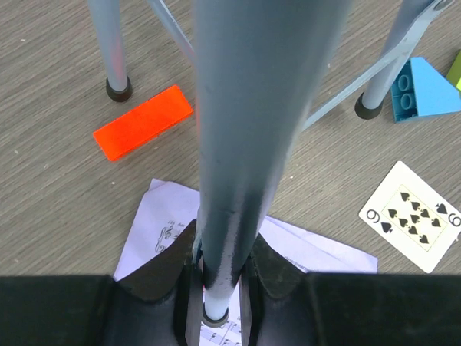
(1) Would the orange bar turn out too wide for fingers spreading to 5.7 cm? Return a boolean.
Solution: False
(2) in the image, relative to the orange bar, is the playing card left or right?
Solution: Right
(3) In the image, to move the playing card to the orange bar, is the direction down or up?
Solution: Up
